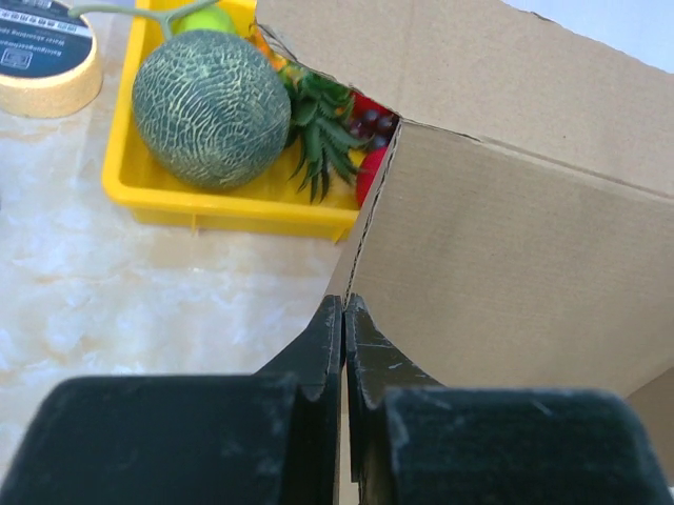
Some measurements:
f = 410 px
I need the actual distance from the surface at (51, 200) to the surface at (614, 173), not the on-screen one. 14.8 inches
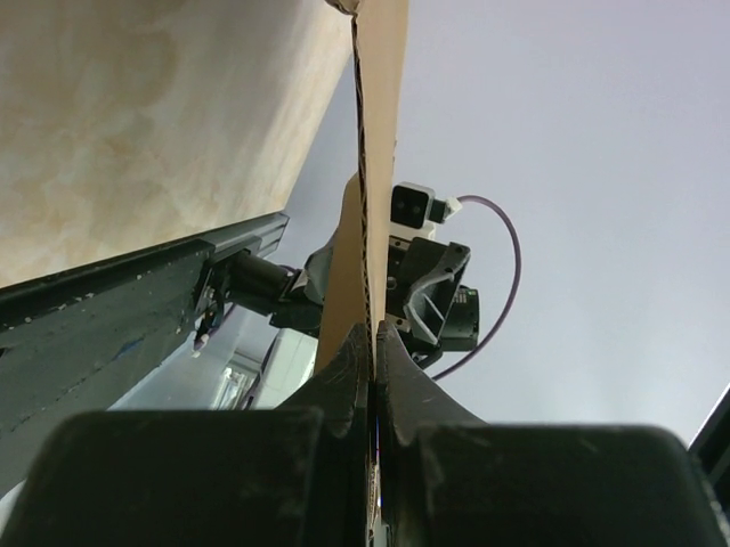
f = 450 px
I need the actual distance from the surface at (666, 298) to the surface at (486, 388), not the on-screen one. 15.3 inches
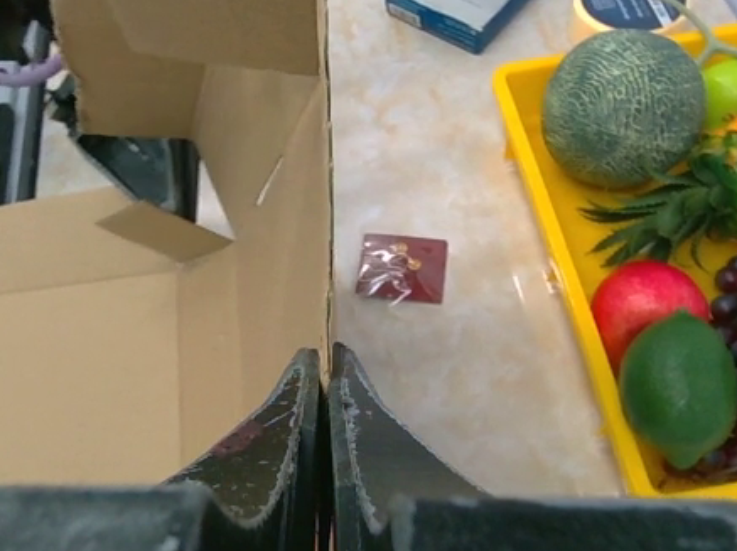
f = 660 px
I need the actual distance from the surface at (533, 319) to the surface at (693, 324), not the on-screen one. 5.5 inches
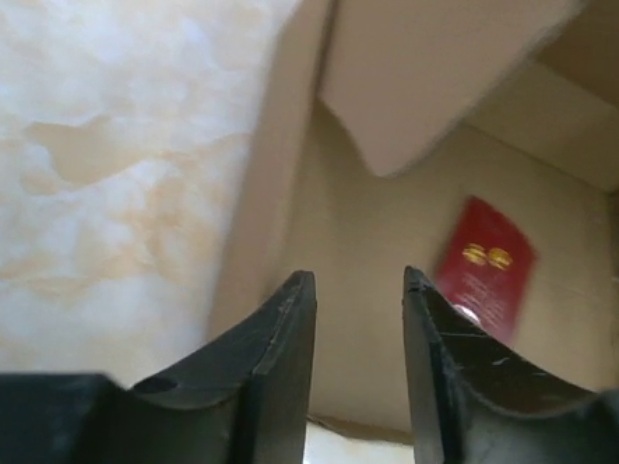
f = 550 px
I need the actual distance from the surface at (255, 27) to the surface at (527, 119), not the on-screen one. 6.4 inches
